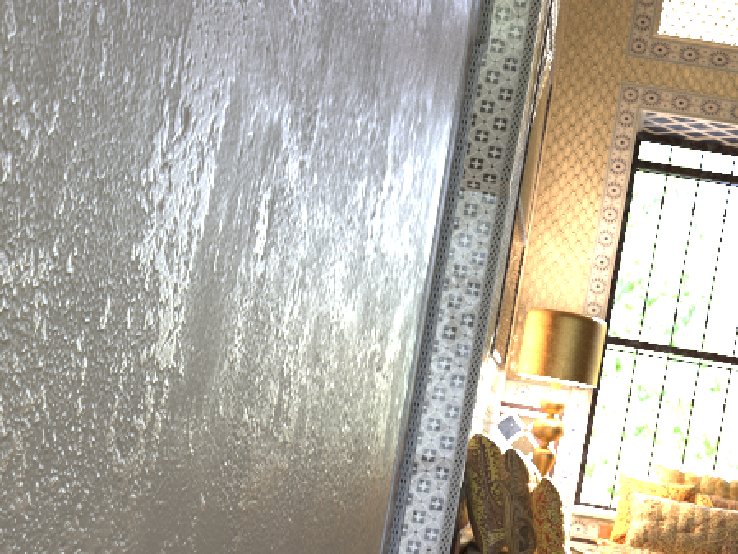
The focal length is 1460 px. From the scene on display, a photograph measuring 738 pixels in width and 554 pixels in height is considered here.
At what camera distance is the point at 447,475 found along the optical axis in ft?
30.1

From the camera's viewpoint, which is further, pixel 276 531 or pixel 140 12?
pixel 276 531

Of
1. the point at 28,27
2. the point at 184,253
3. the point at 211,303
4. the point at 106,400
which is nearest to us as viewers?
the point at 28,27

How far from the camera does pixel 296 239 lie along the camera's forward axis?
3.00m

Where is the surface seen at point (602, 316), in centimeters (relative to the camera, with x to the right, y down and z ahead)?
(227, 38, 1413)

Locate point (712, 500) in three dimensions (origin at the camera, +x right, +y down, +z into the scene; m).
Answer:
(3.22, 2.08, 13.34)

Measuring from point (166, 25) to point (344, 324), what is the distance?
187 cm

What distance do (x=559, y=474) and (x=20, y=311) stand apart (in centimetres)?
1274

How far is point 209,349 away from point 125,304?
1.58ft

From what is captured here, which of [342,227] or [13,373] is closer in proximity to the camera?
[13,373]

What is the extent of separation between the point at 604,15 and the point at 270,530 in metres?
12.0

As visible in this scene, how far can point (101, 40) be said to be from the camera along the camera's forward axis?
1730 millimetres

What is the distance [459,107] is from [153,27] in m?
3.86

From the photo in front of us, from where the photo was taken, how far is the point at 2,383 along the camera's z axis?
157cm

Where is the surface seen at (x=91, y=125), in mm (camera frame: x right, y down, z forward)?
(-315, -169, 1735)

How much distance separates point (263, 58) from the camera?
8.23 ft

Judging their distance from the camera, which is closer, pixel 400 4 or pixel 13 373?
pixel 13 373

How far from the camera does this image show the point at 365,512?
4.82m

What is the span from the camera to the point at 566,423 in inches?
553

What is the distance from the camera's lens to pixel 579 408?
46.1 ft

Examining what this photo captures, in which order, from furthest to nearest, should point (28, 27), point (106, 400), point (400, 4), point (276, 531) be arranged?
point (400, 4) > point (276, 531) > point (106, 400) > point (28, 27)

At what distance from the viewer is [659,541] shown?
1304 centimetres

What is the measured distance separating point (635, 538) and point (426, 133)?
29.5 feet
